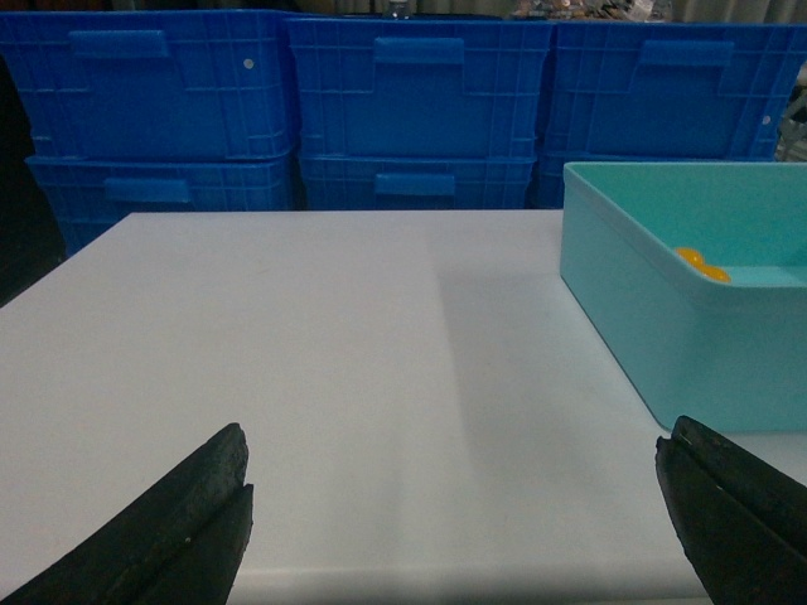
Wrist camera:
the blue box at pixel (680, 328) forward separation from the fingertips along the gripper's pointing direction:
15.3 centimetres
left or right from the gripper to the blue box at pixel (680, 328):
right
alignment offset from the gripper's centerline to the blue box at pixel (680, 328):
13.4 centimetres right, 7.4 centimetres down
